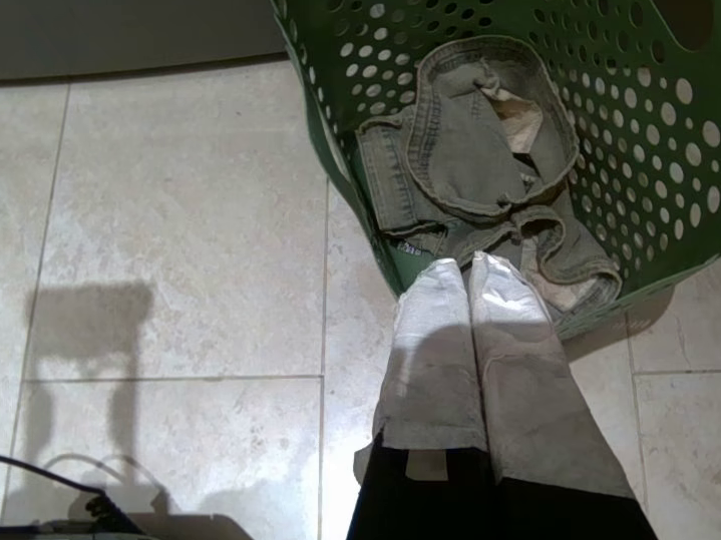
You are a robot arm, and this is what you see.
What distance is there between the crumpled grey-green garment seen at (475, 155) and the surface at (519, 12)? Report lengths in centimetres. approx. 15.0 centimetres
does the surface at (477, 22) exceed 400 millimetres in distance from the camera yes
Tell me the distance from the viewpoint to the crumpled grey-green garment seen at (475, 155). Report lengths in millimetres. approx. 674 millimetres
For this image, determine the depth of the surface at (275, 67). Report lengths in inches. approx. 33.2 inches
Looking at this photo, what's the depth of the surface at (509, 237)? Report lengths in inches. approx. 26.4 inches
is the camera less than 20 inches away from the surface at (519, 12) no
